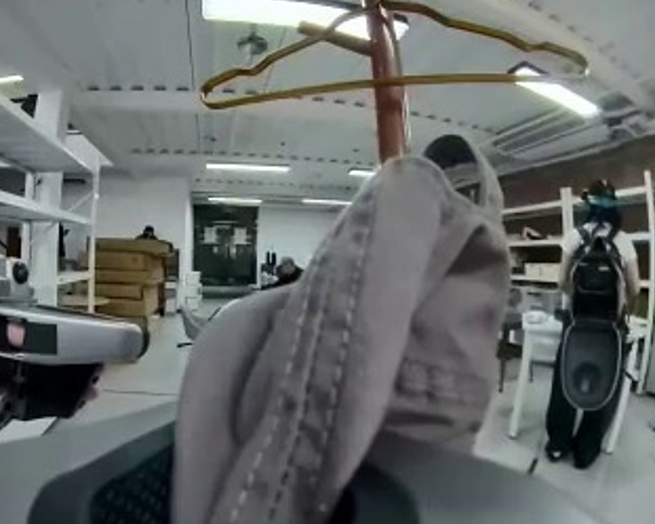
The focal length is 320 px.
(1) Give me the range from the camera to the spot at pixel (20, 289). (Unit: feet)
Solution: about 0.5 ft
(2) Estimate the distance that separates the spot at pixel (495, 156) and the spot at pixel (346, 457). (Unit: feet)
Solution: about 17.6 ft
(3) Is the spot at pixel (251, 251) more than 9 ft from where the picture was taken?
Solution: yep
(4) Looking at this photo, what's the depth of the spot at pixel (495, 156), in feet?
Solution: about 14.9 ft
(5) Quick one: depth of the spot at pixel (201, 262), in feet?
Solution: about 15.6 ft
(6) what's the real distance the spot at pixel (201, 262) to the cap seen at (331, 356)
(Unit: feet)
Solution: about 16.7 ft
